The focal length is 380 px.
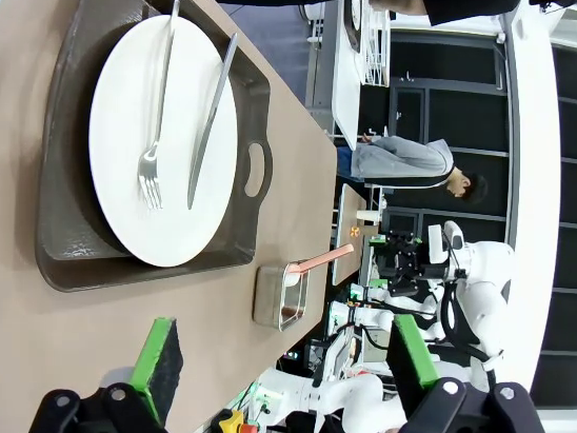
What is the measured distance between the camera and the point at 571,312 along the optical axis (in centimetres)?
338.7

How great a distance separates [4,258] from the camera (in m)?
0.214

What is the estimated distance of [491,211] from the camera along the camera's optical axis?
13.084 ft

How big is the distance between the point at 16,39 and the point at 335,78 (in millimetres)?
1160

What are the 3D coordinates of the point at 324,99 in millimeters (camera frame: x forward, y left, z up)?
(1279, -126, 404)

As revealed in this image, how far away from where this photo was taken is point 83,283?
262 millimetres

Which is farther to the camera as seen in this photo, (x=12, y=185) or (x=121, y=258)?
(x=121, y=258)

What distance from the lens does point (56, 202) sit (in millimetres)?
259

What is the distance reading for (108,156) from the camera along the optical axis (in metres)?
0.289

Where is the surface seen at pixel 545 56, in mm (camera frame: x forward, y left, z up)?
(3516, -3047, 1888)

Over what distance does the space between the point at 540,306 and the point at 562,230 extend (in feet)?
2.861

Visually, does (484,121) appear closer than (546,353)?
No

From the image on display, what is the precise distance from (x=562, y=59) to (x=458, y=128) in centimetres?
168.6

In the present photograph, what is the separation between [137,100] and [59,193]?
4.32 inches

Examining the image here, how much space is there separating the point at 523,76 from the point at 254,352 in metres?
4.462

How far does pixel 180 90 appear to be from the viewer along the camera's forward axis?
378 millimetres

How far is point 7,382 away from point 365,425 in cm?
100.8

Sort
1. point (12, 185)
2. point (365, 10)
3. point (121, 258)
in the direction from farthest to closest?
point (365, 10) > point (121, 258) > point (12, 185)

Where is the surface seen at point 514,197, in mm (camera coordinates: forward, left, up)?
(3754, -2516, 215)

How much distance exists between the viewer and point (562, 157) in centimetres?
352.2

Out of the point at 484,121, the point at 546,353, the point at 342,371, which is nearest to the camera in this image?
the point at 342,371

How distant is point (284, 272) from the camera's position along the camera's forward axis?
2.110 ft

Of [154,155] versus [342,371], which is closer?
[154,155]
